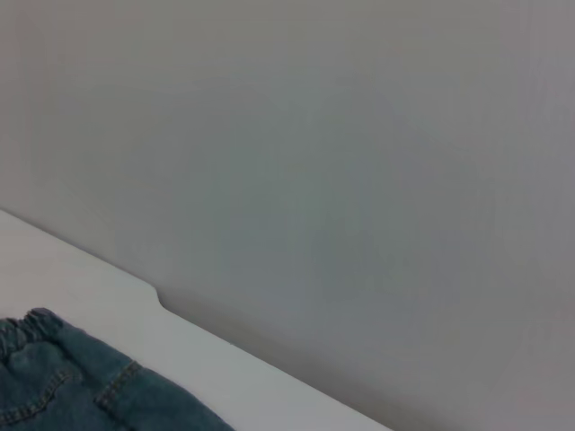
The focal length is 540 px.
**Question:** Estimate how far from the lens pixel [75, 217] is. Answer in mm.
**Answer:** 676 mm

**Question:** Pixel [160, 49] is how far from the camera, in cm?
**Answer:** 50.2 cm

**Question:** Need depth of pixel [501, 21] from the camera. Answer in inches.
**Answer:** 12.5 in

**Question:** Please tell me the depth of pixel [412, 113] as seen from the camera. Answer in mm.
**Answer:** 365 mm

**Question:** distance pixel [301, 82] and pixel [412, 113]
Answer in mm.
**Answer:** 94 mm

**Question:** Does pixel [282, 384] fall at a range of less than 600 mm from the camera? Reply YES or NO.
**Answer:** YES

